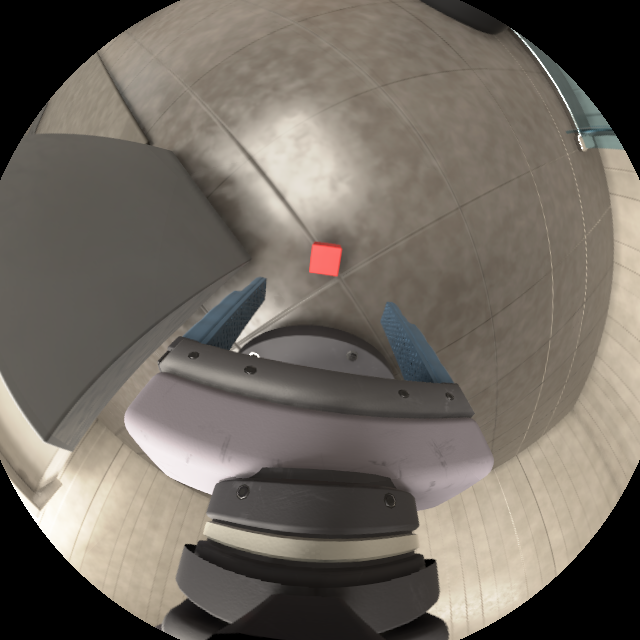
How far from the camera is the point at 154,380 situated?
2.10 inches

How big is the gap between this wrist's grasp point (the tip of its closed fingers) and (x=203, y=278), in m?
0.161

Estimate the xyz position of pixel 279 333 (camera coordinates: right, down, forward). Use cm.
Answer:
(-8.6, 2.9, 43.8)

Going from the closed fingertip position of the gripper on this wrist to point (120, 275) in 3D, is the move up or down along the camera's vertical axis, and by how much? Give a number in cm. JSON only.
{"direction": "up", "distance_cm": 2.1}

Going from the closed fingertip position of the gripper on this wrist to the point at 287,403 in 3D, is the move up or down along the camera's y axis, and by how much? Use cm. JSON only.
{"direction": "down", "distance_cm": 4.6}

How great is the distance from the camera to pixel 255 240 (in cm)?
37.8

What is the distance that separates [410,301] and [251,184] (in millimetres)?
401

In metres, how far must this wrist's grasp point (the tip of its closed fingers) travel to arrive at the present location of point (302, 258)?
0.214

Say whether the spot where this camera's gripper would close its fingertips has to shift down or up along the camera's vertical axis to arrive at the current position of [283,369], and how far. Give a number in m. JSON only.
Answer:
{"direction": "down", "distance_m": 0.038}

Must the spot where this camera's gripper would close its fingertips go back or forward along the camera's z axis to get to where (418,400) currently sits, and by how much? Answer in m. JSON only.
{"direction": "back", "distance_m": 0.136}

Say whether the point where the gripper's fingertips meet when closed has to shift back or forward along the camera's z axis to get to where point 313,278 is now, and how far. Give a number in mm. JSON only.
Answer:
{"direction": "forward", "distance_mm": 203}

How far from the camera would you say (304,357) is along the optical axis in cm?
44.3

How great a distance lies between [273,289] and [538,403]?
139.6 cm

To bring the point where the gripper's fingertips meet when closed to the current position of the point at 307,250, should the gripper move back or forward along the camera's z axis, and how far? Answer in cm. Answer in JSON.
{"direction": "forward", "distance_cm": 17.8}

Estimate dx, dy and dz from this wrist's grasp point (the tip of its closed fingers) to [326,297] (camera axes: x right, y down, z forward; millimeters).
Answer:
(8, -26, 221)

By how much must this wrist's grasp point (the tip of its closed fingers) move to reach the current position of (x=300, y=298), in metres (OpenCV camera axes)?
(-0.046, -0.025, 0.224)

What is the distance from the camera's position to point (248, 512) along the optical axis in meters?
0.028

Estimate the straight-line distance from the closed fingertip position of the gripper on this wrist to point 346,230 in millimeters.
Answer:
219

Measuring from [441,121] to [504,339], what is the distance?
592 millimetres

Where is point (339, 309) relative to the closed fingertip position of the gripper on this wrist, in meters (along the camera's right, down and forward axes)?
(0.035, -0.002, 0.232)
